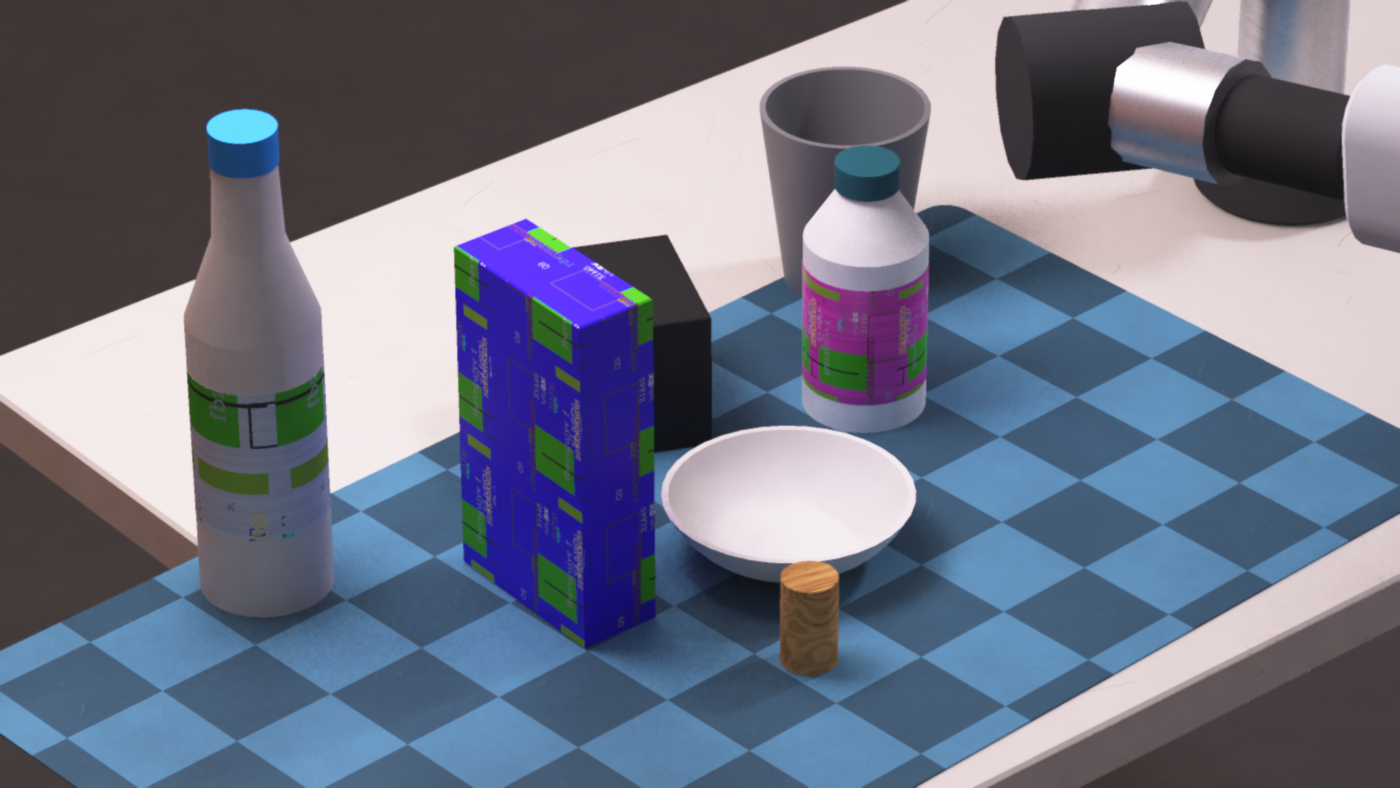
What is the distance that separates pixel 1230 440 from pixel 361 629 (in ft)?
1.40

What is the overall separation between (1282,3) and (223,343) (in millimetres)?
610

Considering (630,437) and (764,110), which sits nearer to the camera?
(630,437)

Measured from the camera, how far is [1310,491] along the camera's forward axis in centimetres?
245.0

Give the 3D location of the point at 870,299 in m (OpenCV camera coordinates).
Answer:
(0.078, -0.043, 2.456)

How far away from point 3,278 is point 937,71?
1.56 meters

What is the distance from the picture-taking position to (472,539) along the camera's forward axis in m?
2.39

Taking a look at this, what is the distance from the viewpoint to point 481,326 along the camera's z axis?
2.32 metres

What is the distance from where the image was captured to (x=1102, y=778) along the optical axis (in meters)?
3.63

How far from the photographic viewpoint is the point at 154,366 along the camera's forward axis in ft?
8.37

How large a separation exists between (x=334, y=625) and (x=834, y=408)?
277 mm

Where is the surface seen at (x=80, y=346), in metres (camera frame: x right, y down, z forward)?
(-0.298, -0.023, 2.566)

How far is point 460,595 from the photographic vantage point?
7.805ft

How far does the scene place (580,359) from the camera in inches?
89.15

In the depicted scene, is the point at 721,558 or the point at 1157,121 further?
the point at 721,558

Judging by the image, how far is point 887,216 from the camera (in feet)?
8.04

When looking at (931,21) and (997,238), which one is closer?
(997,238)
